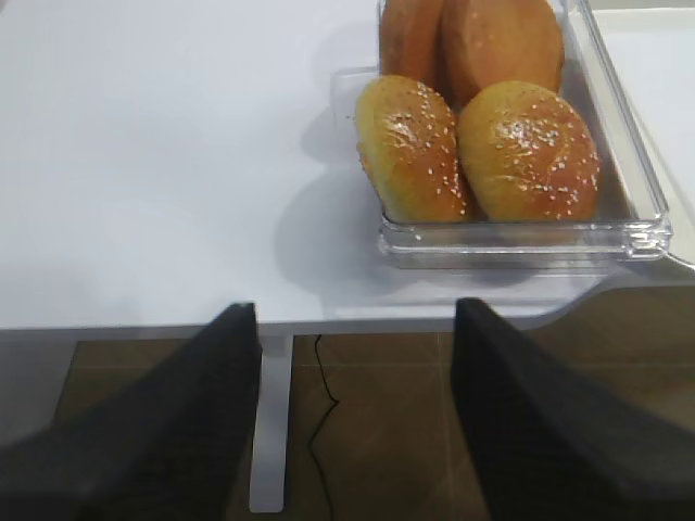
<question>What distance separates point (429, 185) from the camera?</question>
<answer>About 0.249 m.</answer>
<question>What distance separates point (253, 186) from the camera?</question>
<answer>About 0.336 m.</answer>
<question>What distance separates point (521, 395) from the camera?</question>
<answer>About 0.079 m.</answer>
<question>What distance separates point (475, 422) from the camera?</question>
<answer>About 0.105 m.</answer>
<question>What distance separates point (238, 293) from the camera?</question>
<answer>About 0.293 m.</answer>
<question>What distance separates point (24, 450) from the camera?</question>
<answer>About 0.063 m.</answer>
